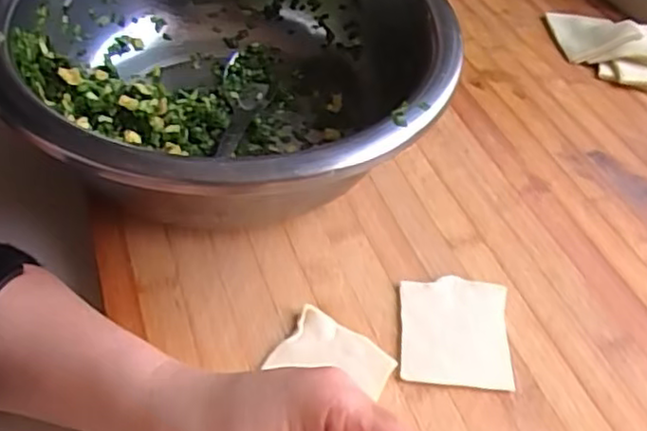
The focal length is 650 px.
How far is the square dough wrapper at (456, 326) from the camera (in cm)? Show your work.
Endpoints: (400, 337), (508, 338)
Actual span ≈ 5.6 cm
Span in the image = √((508 − 400)² + (338 − 337)²) = 108 px
Depth = focal length × actual span / span in the image = 650 × 5.6 / 108 = 33.7 cm
